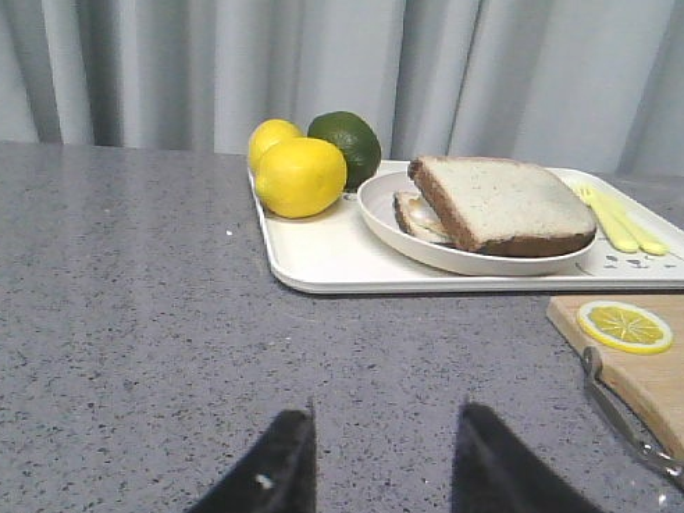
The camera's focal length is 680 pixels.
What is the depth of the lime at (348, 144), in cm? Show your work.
Real size ≈ 6.8 cm
Endpoints: (327, 114), (370, 175)
Apparent size = √((370 - 327)² + (175 - 114)²) = 75 px
Depth = focal length · real size / apparent size = 680 · 6.8 / 75 = 61.7 cm
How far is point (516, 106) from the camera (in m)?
0.79
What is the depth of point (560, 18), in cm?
75.5
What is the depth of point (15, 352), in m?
0.36
